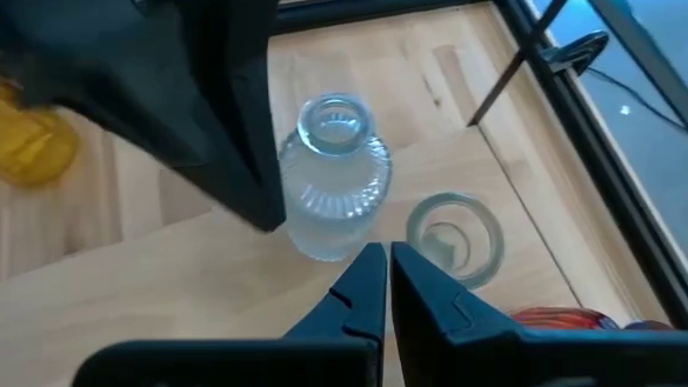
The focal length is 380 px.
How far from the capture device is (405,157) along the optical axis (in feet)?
0.963

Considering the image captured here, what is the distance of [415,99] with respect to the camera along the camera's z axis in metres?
0.368

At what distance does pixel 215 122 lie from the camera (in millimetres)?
108

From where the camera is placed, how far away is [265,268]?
0.256 meters

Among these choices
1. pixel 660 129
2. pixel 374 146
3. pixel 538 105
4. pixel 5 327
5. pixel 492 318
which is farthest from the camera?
pixel 660 129

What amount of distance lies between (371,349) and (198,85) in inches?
3.54

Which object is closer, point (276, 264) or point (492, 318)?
point (492, 318)

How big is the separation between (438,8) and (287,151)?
333 mm

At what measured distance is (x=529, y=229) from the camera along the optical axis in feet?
0.910

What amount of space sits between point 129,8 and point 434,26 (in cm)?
37.6

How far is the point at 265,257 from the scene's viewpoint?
259mm

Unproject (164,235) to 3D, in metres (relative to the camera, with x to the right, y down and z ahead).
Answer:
(-0.122, 0.029, 0.260)

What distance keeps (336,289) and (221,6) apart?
78 mm

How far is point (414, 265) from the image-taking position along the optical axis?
0.087m

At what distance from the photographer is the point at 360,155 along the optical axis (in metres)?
0.156

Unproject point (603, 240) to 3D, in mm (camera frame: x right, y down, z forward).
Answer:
(225, 41, 324)

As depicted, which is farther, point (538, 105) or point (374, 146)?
point (538, 105)
